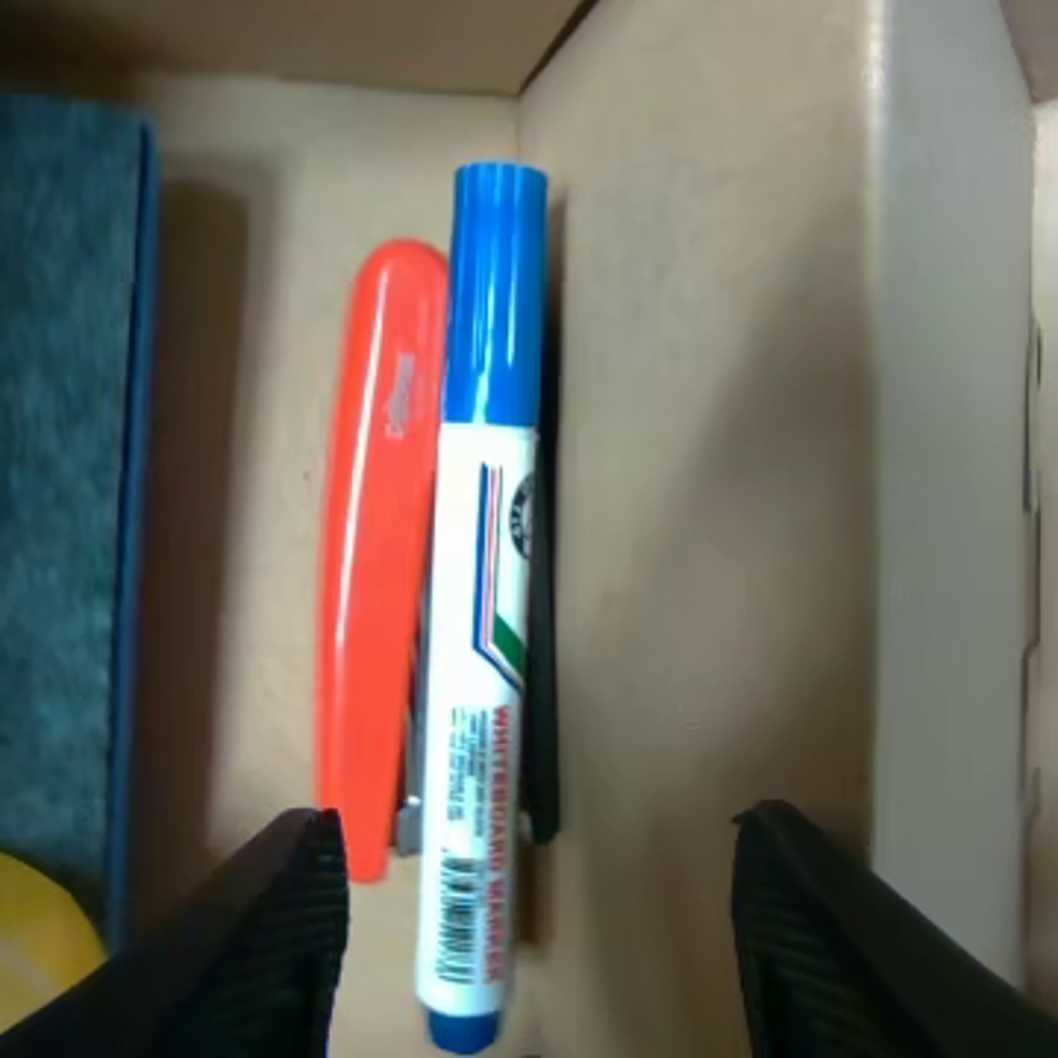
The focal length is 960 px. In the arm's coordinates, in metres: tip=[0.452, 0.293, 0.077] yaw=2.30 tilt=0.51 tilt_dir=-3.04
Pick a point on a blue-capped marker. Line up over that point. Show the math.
Blue-capped marker: pixel (498, 245)
Spot straight below the gripper: (417, 736)
Gap right in the image ≈ 0.010 m
Gap up in the image ≈ 0.076 m
Image right, in the arm's axes = (cos(yaw), sin(yaw)) = (cos(2.30), sin(2.30)) = (-0.666, 0.746)
Image up, in the arm's axes = (-sin(yaw), cos(yaw)) = (-0.746, -0.666)
Move = gap right · image right + gap up · image up = 0.010 · (-0.666, 0.746) + 0.076 · (-0.746, -0.666) = (-0.063, -0.043) m
Target = tip + move = (0.452, 0.293) + (-0.063, -0.043) = (0.389, 0.250) m
Distance to move = √((-0.063)² + (-0.043)²) = 0.076 m
Lined up before the move (within 0.02 m)? 0.076 ≥ 0.02, so no
